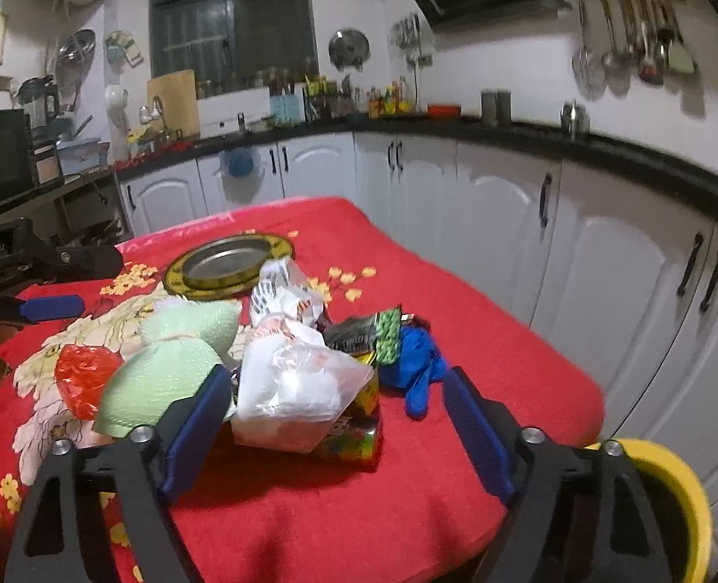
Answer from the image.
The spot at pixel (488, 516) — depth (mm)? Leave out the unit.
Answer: 145
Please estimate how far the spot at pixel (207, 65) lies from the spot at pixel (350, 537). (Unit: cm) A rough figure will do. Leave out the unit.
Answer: 242
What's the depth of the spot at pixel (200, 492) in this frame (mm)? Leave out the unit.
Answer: 153
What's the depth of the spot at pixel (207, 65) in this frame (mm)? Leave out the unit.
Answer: 1544
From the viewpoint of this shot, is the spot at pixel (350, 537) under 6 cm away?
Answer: Nope.
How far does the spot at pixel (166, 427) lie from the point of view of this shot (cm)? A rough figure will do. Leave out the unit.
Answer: 7
